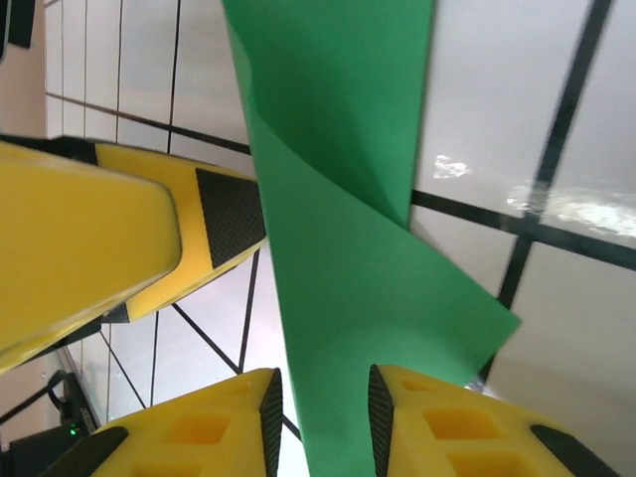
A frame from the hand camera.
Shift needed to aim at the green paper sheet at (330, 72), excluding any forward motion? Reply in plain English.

1mm right and 66mm up, then it's aligned.

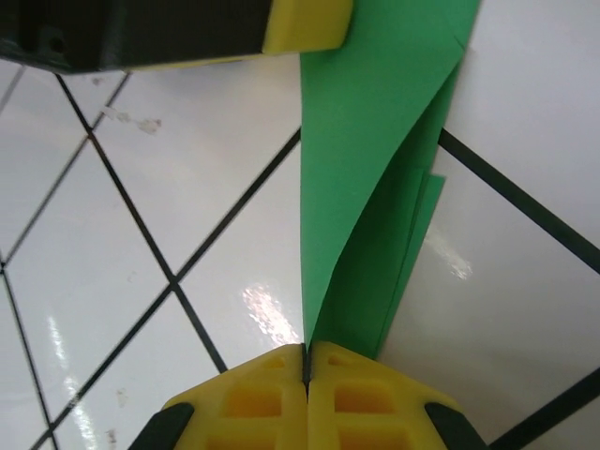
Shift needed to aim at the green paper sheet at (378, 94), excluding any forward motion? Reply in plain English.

21mm right and 60mm up, then it's aligned.

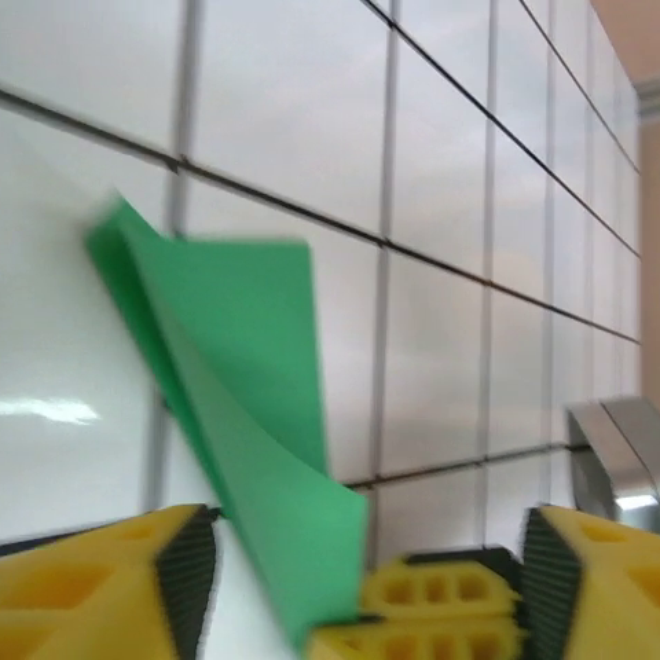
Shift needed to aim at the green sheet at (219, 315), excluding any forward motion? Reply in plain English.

45mm left and 4mm up, then it's aligned.

